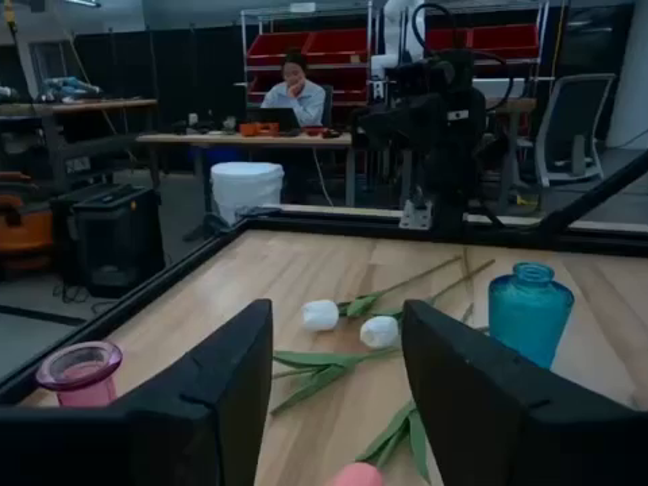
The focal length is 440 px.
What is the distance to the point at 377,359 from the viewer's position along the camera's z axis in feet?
1.428

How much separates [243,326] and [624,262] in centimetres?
73.5

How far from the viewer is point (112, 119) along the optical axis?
3.491 metres

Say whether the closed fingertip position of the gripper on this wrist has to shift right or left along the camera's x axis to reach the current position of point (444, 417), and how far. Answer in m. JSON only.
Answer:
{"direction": "right", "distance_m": 0.018}

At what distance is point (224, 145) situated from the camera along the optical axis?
2.846 metres

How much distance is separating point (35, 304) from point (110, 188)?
78.1cm

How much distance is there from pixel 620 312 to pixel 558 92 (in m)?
2.262

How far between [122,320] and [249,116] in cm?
280.0

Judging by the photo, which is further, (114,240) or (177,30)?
(177,30)

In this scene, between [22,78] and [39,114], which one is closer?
[39,114]

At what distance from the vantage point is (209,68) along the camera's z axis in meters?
3.993

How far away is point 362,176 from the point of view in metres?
3.243

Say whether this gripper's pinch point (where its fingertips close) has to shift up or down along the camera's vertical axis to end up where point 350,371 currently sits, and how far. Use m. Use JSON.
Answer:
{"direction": "down", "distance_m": 0.103}

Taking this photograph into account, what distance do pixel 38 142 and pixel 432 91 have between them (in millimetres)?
3444

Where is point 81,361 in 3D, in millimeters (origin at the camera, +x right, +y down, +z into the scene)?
(-116, 56, 202)

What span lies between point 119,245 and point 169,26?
286.4 centimetres

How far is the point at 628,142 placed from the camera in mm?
3866

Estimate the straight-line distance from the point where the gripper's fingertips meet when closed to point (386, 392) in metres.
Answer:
0.307

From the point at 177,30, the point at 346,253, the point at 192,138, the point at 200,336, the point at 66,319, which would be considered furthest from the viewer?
the point at 177,30

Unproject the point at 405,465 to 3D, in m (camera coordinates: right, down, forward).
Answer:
(0.058, 0.159, 0.313)

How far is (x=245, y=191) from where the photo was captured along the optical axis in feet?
8.332

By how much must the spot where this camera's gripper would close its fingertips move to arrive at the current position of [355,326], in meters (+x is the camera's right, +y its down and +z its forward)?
(0.030, 0.074, 0.388)

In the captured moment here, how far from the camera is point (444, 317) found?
9.5cm

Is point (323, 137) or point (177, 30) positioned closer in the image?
point (323, 137)

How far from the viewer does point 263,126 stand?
2.906 m

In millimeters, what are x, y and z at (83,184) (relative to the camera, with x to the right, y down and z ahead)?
(-1854, -452, 3265)

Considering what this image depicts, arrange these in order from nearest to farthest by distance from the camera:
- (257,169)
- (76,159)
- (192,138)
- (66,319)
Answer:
(66,319) → (257,169) → (192,138) → (76,159)
